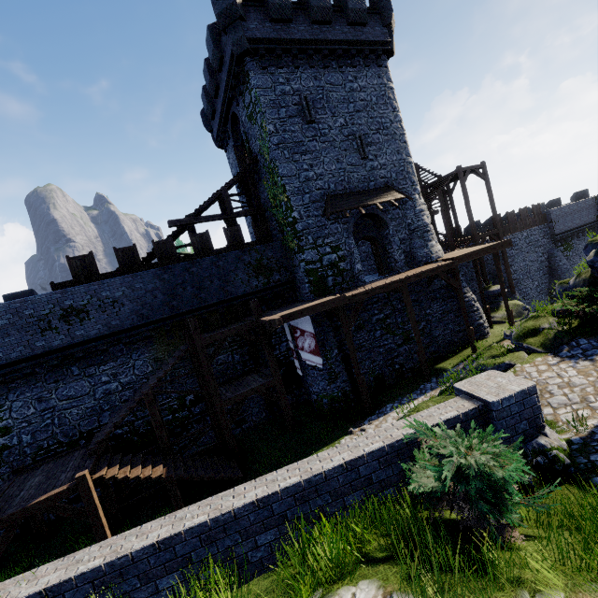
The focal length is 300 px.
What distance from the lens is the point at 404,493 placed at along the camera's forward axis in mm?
4266

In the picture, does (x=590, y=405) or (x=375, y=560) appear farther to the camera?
(x=590, y=405)

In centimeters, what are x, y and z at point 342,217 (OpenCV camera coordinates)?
(263, -495, 1809)

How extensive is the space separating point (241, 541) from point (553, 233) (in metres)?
38.7

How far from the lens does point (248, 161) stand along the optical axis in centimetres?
1852

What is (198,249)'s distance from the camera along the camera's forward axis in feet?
57.8

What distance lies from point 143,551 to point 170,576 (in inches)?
22.5

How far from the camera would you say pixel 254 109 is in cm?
1712

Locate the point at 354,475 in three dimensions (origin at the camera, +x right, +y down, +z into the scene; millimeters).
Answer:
(920, 2913, 4945)

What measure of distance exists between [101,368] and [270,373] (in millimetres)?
8376

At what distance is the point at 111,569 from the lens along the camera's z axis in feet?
13.9

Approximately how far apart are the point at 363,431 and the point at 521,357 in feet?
22.4

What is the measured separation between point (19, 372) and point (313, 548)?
16.3 m

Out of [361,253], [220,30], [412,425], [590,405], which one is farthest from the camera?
[361,253]

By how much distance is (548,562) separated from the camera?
8.76 feet

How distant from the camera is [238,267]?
17.6m

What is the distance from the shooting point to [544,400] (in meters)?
8.42

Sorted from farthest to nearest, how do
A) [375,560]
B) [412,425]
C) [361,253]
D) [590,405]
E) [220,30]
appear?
[361,253] → [220,30] → [590,405] → [412,425] → [375,560]

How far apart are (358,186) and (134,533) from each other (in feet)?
61.0

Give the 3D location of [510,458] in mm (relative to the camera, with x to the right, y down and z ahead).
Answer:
(2404, 1810, 3396)

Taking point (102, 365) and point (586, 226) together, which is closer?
point (102, 365)

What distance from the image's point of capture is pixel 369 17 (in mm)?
18688

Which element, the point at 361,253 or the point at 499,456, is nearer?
the point at 499,456
